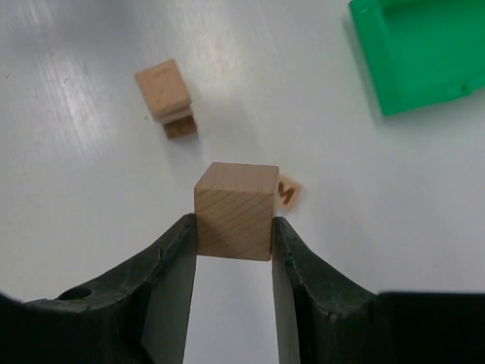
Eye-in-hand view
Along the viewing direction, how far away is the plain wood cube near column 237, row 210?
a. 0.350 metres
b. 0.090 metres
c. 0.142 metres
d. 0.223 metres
c.
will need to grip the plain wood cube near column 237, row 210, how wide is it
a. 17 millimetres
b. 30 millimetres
b.
